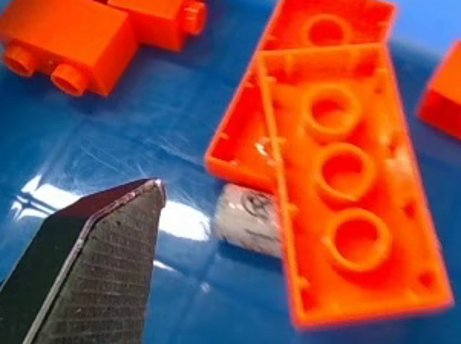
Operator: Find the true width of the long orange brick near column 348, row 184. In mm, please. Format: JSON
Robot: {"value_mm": 30}
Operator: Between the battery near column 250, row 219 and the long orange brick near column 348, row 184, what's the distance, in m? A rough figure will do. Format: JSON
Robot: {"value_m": 0.03}
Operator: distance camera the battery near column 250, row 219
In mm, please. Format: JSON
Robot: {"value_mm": 144}
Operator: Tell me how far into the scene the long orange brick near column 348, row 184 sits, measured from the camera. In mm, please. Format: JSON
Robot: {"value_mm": 132}
